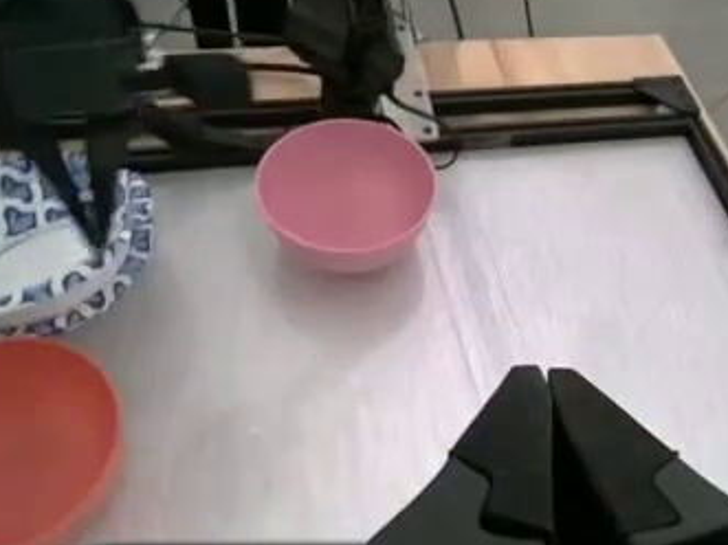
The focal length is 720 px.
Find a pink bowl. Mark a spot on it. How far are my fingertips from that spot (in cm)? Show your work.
Where the fingertips would meet: at (532, 405), depth: about 10.9 cm
Pink bowl: at (348, 179), depth: about 68.5 cm
Forward = object depth - fingertip depth = 68.5 - 10.9 = 57.6 cm
Right of the fingertips: about -11.9 cm
Down from the fingertips: about -11.8 cm
Straight-line distance = sqrt(forward^2 + right^2 + down^2) = sqrt(57.6^2 + (-11.9)^2 + (-11.8)^2) = 60.0 cm
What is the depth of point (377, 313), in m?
0.638
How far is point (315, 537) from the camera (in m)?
0.508
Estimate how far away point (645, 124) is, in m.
0.824
